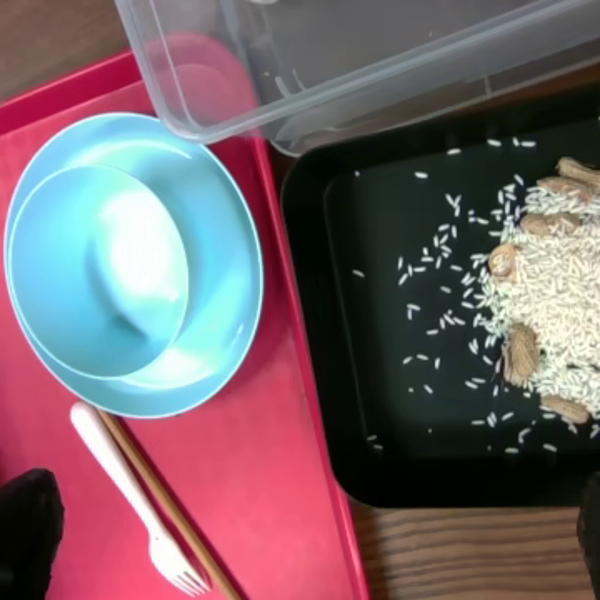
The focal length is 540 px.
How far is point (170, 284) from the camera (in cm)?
33.7
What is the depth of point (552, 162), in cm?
26.3
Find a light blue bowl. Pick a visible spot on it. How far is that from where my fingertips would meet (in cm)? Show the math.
Where the fingertips would meet: at (318, 497), depth ≈ 9.5 cm
Light blue bowl: at (97, 249), depth ≈ 34.8 cm
Ahead = object depth − fingertip depth = 34.8 − 9.5 = 25.3 cm
Right of the fingertips ≈ -14.3 cm
Down from the fingertips ≈ -6.7 cm
Straight-line distance = √(ahead² + right² + down²) = √(25.3² + (-14.3)² + (-6.7)²) = 29.8 cm
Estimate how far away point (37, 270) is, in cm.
32.6
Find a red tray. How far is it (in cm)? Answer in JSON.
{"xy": [237, 452], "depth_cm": 34.6}
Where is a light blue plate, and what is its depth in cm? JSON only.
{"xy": [122, 140], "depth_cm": 32.2}
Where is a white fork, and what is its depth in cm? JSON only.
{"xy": [167, 557], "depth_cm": 36.8}
